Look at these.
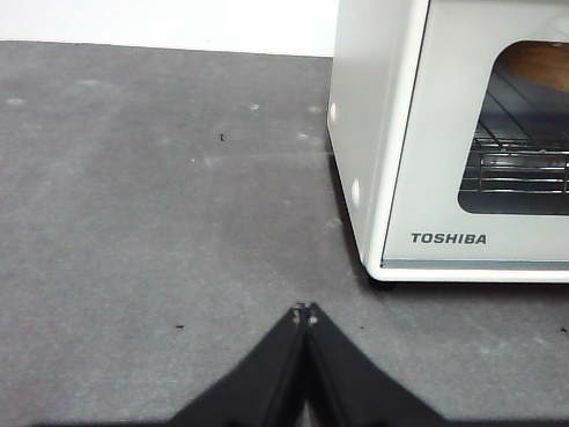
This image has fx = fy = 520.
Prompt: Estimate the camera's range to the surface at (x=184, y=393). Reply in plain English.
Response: That's 25.0 centimeters.

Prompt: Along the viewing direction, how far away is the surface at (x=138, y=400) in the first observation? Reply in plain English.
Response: The depth is 24.7 centimeters.

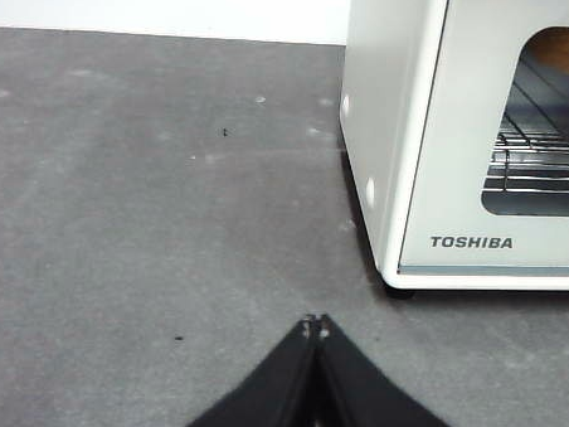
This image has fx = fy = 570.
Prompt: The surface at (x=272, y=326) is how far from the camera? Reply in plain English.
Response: 29.5 centimeters, roughly.

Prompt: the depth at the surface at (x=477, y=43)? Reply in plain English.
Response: That's 21.9 centimeters.

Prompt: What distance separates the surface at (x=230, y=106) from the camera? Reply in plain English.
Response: It's roughly 54.1 centimeters from the lens.

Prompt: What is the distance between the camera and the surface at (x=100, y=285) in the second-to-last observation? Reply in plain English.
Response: Depth: 31.1 centimeters.

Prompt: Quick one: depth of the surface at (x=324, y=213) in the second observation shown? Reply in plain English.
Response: Maybe 38.6 centimeters.

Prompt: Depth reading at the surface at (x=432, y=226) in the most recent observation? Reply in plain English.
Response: The surface at (x=432, y=226) in the most recent observation sits about 26.9 centimeters away.

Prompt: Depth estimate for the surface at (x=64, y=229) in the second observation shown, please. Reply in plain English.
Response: 36.2 centimeters, roughly.

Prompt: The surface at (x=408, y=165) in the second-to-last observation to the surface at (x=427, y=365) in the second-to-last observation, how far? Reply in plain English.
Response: Approximately 10.5 centimeters.

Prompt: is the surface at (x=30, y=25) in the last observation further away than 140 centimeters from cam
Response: no

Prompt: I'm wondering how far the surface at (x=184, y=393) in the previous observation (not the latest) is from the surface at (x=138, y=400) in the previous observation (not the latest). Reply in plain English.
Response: Just about 2.1 centimeters.

